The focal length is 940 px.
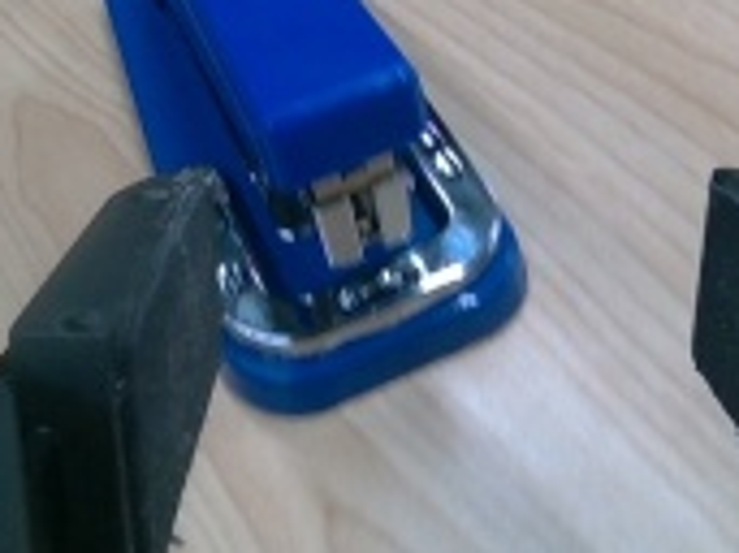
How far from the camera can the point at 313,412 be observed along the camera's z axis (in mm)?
165

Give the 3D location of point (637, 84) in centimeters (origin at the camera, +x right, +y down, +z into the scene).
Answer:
(5.9, -4.2, 20.1)

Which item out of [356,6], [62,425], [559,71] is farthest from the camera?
[559,71]

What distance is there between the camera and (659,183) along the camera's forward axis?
185 mm

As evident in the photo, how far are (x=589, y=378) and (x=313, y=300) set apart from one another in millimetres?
49

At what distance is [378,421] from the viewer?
0.536 feet

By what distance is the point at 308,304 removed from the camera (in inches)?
6.26

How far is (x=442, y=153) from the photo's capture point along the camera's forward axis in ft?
0.57

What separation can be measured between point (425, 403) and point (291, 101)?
0.06 m

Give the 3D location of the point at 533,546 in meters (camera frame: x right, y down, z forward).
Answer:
(0.025, 0.041, 0.148)

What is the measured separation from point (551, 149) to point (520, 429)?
0.06m

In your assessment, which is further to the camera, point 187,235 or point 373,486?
point 373,486

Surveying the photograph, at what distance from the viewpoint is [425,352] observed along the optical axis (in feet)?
0.54

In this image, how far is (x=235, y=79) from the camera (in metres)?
0.14

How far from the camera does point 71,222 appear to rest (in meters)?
0.20

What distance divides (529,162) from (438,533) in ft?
0.26

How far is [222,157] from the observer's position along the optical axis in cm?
18.3

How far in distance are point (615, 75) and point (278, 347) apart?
100mm

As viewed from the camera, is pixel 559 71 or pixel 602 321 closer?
pixel 602 321

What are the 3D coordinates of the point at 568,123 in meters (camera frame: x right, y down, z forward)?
(0.042, -0.033, 0.197)

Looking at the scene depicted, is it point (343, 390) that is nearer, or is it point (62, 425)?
point (62, 425)

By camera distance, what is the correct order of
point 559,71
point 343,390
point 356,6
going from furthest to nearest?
point 559,71 > point 343,390 > point 356,6

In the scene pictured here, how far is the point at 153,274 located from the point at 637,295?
0.374 feet
